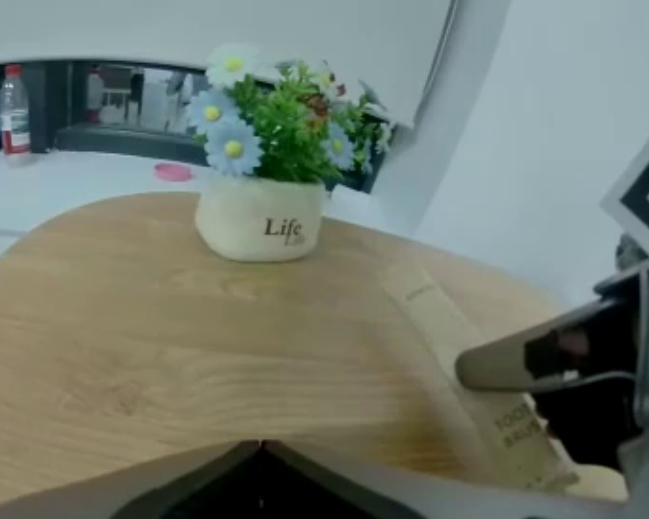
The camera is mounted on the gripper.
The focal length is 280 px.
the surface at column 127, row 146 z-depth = 63.1cm
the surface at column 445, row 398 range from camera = 19.8cm
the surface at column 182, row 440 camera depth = 10.5cm
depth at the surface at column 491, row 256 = 75.6cm
